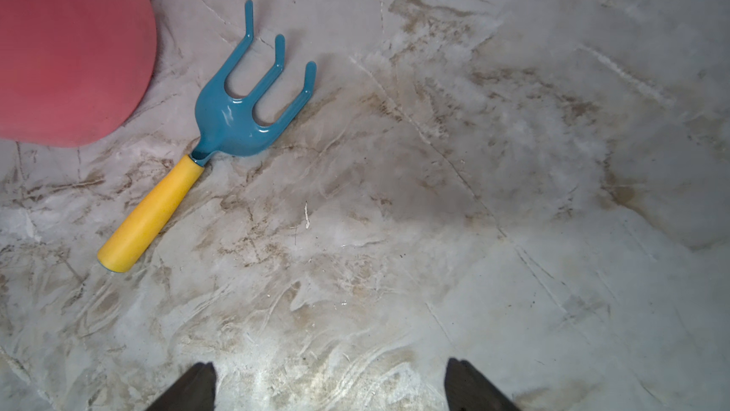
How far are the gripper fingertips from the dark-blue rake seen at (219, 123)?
approximately 19.2 cm
